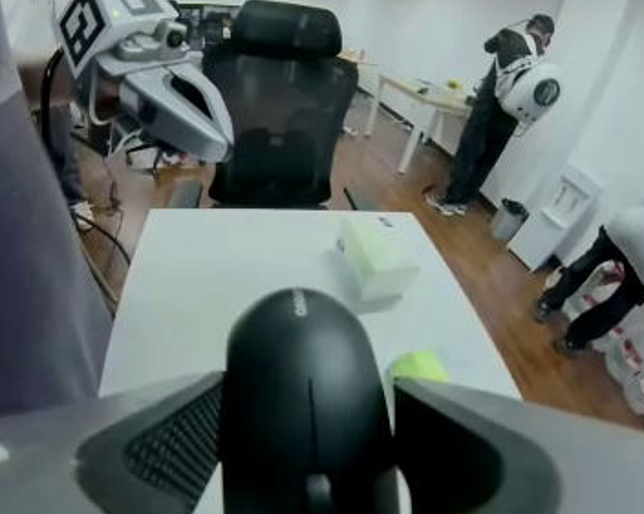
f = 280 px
Which is nearest the camera out of the mouse at pixel (308, 427) and point (125, 103)? Weighing the mouse at pixel (308, 427) against point (125, 103) for camera distance, the nearer is the mouse at pixel (308, 427).
Tell me how far into the scene point (152, 187) sits, measured from the camera. The camera sees point (152, 187) at a depth of 168.4 cm.
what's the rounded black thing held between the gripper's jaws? a computer mouse
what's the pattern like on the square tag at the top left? black and white blocky marker pattern
Please compare point (418, 94) and point (311, 430) and say which is nearer to the camera. Comparing how far point (418, 94) and point (311, 430) are from the camera, the nearer is point (311, 430).
quick check: point (202, 300) or point (496, 194) closer to cam? In the comparison between point (202, 300) and point (496, 194), the closer to the camera is point (202, 300).
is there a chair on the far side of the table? yes, there's a black office chair behind it.
